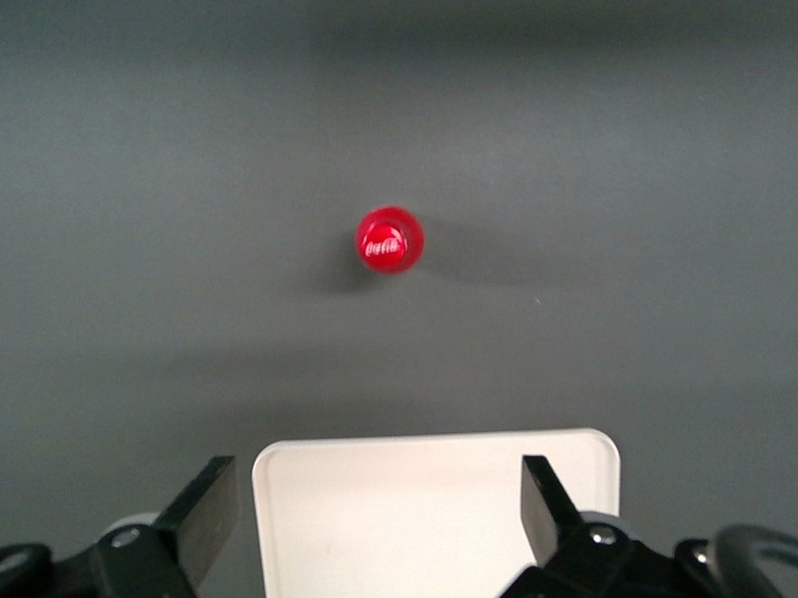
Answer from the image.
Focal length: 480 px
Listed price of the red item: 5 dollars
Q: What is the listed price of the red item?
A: The listed price of the red item is 5 dollars.
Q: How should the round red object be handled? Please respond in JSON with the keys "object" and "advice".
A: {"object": "round red object", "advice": "Centre the fingers on either side of it and grasp it gently to prevent it from slipping or tipping."}
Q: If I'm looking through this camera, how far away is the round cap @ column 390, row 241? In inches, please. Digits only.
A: 12
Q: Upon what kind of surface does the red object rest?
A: The red object rests on a plain, dark grey surface.
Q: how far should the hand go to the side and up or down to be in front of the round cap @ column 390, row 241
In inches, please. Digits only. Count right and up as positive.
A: [0, 3]
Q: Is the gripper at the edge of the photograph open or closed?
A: It is open.
